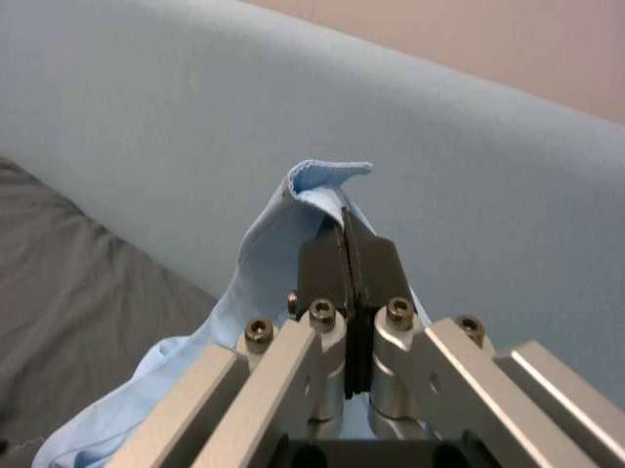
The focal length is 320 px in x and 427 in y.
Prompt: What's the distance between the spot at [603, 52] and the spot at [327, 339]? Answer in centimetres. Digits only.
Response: 55.8

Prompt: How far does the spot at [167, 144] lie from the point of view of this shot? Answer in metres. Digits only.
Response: 0.549

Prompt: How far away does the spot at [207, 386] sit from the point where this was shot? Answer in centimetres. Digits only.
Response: 6.9

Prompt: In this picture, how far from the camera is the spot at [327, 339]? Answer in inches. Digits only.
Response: 3.5

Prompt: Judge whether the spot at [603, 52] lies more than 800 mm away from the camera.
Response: No

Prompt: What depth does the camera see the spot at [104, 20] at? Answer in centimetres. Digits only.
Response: 54.0

